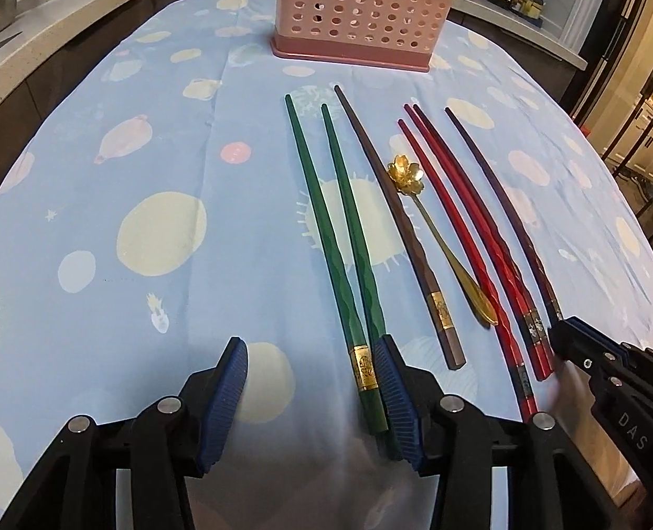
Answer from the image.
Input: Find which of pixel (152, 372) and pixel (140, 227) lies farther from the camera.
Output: Pixel (140, 227), by depth.
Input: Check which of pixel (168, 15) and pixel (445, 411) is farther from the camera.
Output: My answer is pixel (168, 15).
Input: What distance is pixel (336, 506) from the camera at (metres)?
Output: 0.102 metres or so.
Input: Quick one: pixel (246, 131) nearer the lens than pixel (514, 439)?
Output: no
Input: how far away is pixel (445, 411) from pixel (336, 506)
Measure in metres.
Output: 0.067 metres
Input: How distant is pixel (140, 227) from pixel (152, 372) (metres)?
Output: Best guess: 0.079 metres.
